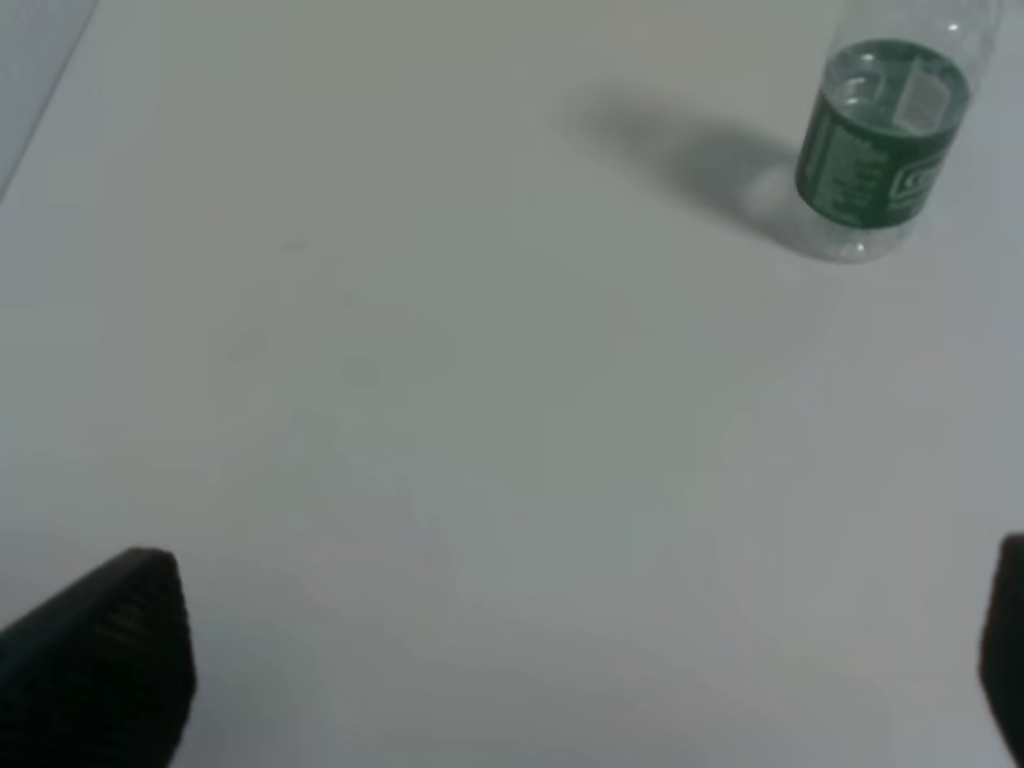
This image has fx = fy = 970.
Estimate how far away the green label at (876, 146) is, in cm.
40.2
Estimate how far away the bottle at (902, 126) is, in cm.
38.3
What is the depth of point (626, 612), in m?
0.348
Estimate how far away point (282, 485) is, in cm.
38.3
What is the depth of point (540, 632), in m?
0.343
